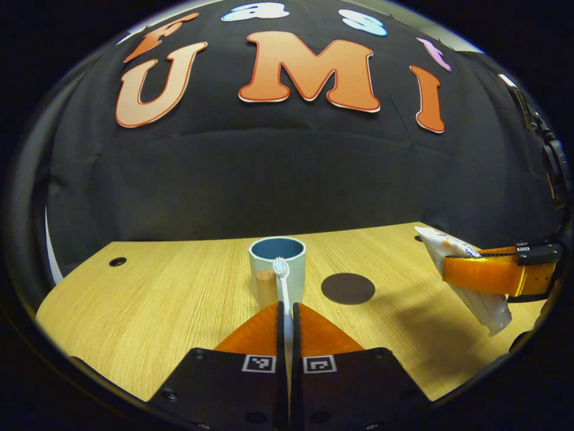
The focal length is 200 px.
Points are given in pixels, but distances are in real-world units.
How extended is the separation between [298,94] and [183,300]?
1.872 feet

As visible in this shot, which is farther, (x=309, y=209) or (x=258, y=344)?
(x=309, y=209)

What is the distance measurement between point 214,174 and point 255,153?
0.118m

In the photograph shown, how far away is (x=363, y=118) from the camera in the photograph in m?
0.442

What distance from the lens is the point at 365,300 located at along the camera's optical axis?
0.284 metres

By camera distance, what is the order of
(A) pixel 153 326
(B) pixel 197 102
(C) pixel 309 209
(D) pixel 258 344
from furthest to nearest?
(C) pixel 309 209
(B) pixel 197 102
(A) pixel 153 326
(D) pixel 258 344

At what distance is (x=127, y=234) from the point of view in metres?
0.471

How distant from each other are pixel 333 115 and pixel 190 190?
1.439 feet

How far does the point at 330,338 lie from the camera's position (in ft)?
0.261

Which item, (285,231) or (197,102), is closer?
(197,102)

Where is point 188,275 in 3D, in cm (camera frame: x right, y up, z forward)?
(-20.8, -14.3, 34.9)

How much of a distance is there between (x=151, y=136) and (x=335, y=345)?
585 millimetres

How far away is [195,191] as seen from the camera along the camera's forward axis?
464mm

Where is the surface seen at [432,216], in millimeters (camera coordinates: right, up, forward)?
(605, -3, 628)

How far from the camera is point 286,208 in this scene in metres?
0.525

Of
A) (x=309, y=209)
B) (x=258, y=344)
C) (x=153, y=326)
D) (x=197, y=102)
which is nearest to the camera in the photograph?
(x=258, y=344)

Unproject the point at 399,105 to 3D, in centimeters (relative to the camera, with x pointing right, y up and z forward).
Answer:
(34.8, 38.9, 42.4)

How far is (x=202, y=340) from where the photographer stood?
0.638ft

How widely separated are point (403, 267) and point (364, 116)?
0.461 meters

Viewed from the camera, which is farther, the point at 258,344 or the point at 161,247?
the point at 161,247

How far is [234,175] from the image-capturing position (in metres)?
0.464

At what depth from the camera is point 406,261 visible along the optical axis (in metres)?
0.398

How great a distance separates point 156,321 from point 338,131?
24.48 inches
